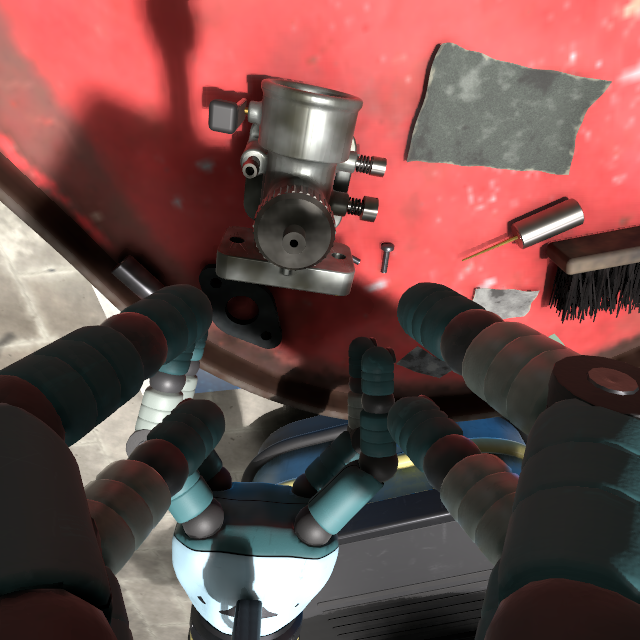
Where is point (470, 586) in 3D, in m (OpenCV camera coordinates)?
(0.181, 0.321, 0.532)

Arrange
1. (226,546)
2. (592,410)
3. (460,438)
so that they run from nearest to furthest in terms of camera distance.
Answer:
1. (592,410)
2. (460,438)
3. (226,546)

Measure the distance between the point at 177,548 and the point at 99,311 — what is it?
471 millimetres

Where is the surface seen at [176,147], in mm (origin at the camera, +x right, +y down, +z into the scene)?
(-75, -91, 233)

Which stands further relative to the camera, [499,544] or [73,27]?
[73,27]

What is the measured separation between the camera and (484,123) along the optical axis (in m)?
0.23

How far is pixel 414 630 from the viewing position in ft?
1.93

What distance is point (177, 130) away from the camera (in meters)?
0.23

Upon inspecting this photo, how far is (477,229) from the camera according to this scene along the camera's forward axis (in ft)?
0.86

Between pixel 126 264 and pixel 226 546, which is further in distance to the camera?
pixel 126 264

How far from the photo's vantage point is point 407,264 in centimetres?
27.2

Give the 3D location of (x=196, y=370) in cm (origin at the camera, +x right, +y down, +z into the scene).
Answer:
(-6.7, 2.7, 24.1)

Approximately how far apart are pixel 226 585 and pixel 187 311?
157 mm

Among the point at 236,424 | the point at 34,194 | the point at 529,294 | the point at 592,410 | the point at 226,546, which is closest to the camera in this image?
the point at 592,410

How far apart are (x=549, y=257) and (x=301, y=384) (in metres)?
0.18

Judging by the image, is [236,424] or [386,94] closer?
[386,94]

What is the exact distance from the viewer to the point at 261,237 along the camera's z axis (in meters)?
0.16

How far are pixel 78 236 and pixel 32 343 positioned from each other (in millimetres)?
467

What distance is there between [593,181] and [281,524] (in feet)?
0.82

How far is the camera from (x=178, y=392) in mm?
205

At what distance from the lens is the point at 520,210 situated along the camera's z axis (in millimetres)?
256

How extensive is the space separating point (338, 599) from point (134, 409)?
40.4 centimetres

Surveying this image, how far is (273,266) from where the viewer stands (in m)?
0.19
